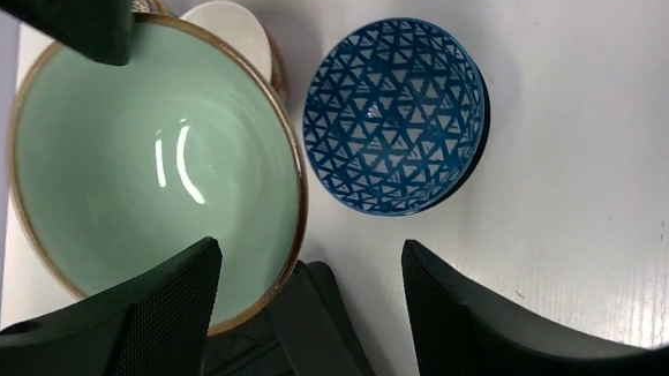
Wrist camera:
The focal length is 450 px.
Quick one: the blue-patterned bowl at 398,112 narrower than 5 cm?
no
Does the mint bowl at 156,164 have to move left or right to be centred horizontally in the picture?
right
Toward which side of the frame must the blue-patterned bowl at 398,112 be moved to get to the mint bowl at 156,164? Say left or right.
left
Suppose the mint bowl at 156,164 doesn't move. Would the blue-patterned bowl at 398,112 have to travel farther from the camera or closer to the camera to reach it?
closer
